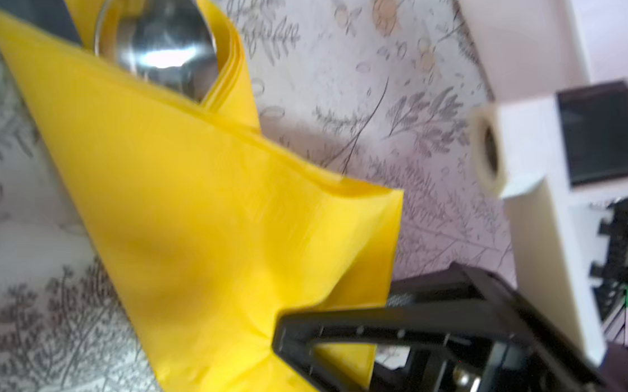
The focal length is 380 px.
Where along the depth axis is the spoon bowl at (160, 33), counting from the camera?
10.8 cm

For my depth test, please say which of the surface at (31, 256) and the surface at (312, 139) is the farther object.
the surface at (312, 139)

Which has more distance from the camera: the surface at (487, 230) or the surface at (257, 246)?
the surface at (487, 230)

